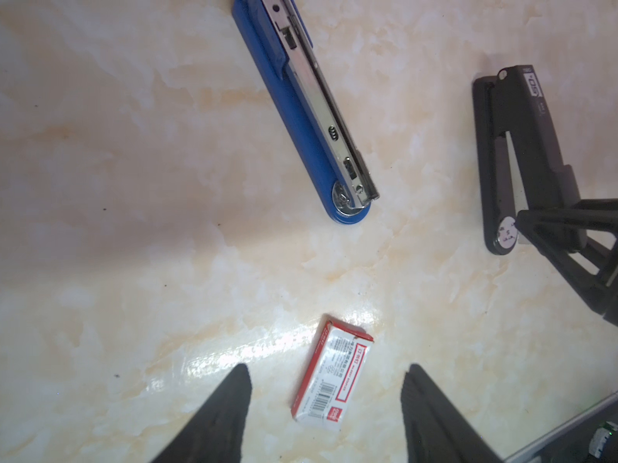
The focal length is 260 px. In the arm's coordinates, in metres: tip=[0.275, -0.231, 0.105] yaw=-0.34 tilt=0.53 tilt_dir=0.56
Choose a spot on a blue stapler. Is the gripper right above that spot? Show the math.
Blue stapler: pixel (269, 21)
Where the gripper would land: (276, 299)
Gap right in the image: about -0.008 m
Gap up in the image: about 0.156 m
Image right, in the arm's axes = (cos(yaw), sin(yaw)) = (cos(-0.34), sin(-0.34)) = (0.943, -0.333)
Image up, in the arm's axes = (-sin(yaw), cos(yaw)) = (0.333, 0.943)
Move = gap right * image right + gap up * image up = -0.008 * (0.943, -0.333) + 0.156 * (0.333, 0.943) = (0.044, 0.150) m
Target = tip + move = (0.275, -0.231) + (0.044, 0.150) = (0.319, -0.081) m
Length of the move = sqrt(0.044^2 + 0.150^2) = 0.156 m
Lined up (within 0.02 m)? 0.156 >= 0.02, so no
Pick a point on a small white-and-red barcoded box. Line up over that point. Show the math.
Small white-and-red barcoded box: pixel (333, 370)
Where the gripper would land: (276, 299)
Gap right in the image: about 0.041 m
Gap up in the image: about -0.052 m
Image right, in the arm's axes = (cos(yaw), sin(yaw)) = (cos(-0.34), sin(-0.34)) = (0.943, -0.333)
Image up, in the arm's axes = (-sin(yaw), cos(yaw)) = (0.333, 0.943)
Move = gap right * image right + gap up * image up = 0.041 * (0.943, -0.333) + (-0.052) * (0.333, 0.943) = (0.021, -0.063) m
Target = tip + move = (0.275, -0.231) + (0.021, -0.063) = (0.296, -0.294) m
Length of the move = sqrt(0.021^2 + (-0.063)^2) = 0.066 m
Already lined up (within 0.02 m)? 0.066 >= 0.02, so no
